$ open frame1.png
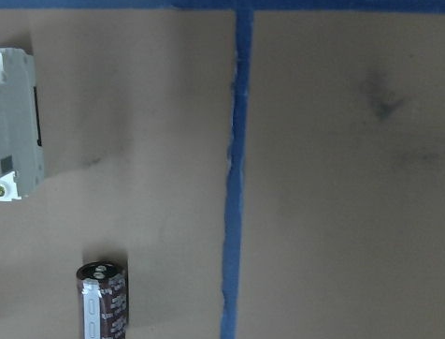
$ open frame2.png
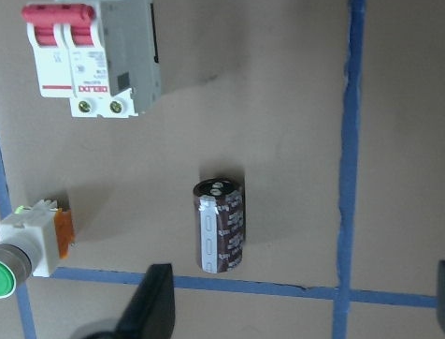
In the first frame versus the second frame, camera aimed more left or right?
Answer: Right
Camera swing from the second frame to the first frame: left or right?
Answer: Right
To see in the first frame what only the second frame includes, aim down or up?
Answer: Down
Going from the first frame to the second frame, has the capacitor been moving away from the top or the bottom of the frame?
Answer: The bottom
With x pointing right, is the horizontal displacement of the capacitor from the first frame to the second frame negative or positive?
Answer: Positive
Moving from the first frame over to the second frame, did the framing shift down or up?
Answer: Down
